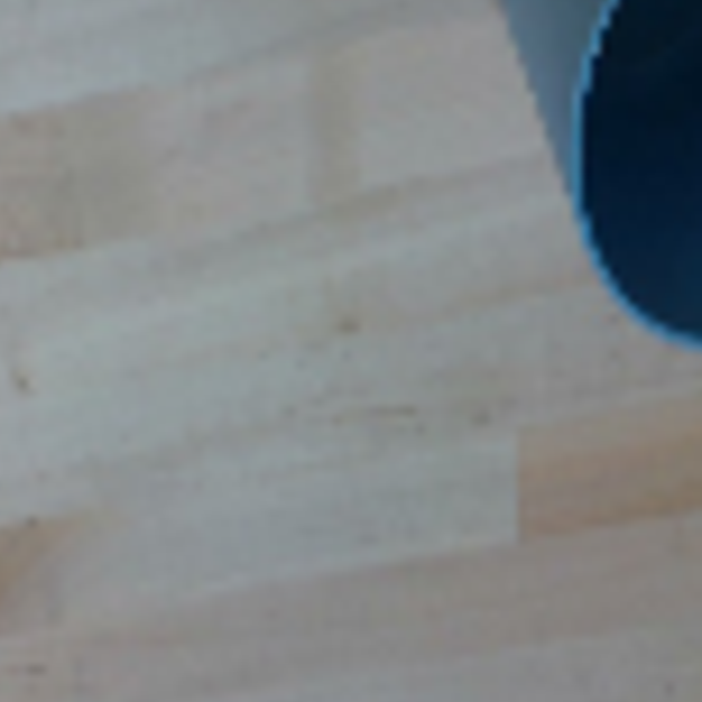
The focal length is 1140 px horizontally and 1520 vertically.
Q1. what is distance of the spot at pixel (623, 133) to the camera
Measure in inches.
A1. 12.2 inches

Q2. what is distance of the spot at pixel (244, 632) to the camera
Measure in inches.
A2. 15.7 inches

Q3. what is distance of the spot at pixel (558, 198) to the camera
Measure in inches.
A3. 13.7 inches

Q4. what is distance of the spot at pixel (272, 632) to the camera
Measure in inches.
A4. 15.7 inches

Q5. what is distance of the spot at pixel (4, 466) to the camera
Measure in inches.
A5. 14.4 inches

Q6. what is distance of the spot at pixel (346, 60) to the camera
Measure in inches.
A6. 12.8 inches

